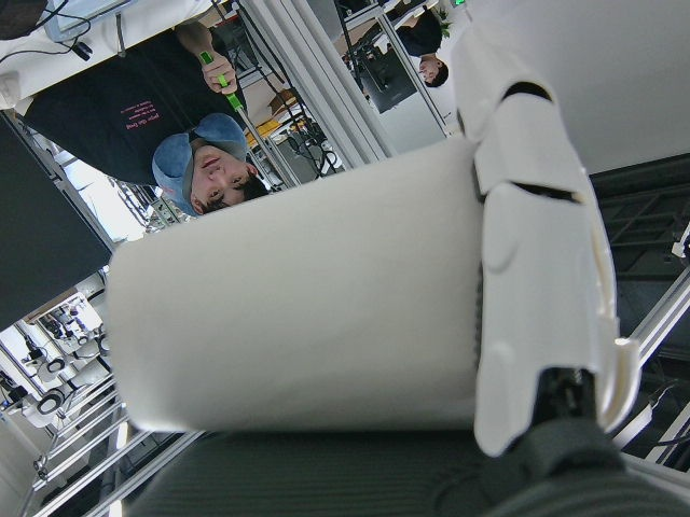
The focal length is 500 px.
Give me the depth of the spot at pixel (x=130, y=271). (Unit: cm) Reply in plain English. -> The distance from the camera to the spot at pixel (x=130, y=271) is 13.1 cm.
Which is farther away in this picture, the spot at pixel (x=315, y=303) or the spot at pixel (x=538, y=409)? Reply in plain English. -> Between the spot at pixel (x=315, y=303) and the spot at pixel (x=538, y=409), the one lying at greater depth is the spot at pixel (x=315, y=303).
How far into the scene is the spot at pixel (x=337, y=486), counting from the camera? (Unit: cm) Reply in plain English. -> The estimated depth of the spot at pixel (x=337, y=486) from the camera is 10.7 cm.
